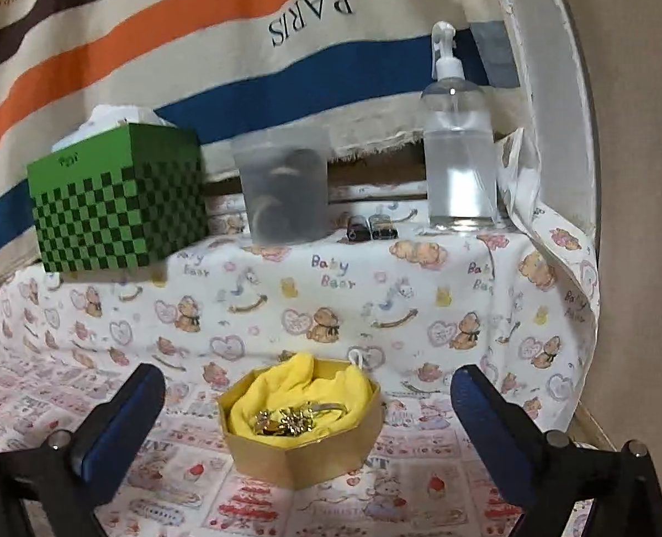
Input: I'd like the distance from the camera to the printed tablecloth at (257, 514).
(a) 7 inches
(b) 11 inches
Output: (a) 7 inches
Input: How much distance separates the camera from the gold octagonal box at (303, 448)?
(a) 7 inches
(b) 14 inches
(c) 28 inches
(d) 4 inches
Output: (a) 7 inches
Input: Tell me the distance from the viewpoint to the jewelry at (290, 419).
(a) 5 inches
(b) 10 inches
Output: (b) 10 inches
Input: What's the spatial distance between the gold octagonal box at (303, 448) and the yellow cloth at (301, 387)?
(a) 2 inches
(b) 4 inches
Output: (b) 4 inches
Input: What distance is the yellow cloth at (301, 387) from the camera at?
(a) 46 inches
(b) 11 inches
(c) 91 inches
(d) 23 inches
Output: (b) 11 inches
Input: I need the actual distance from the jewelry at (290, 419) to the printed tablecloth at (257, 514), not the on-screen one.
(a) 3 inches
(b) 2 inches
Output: (a) 3 inches
